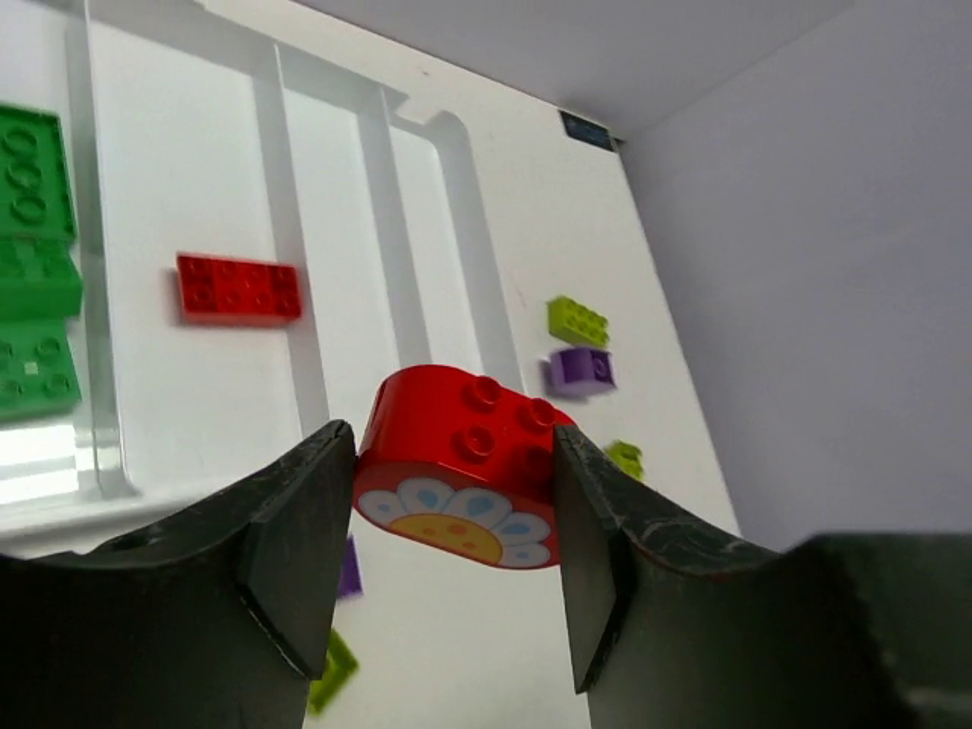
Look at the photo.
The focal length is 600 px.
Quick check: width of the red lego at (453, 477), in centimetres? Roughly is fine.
4 cm.

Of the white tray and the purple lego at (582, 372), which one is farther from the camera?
The purple lego.

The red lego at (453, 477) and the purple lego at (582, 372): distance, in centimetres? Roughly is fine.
37 cm.

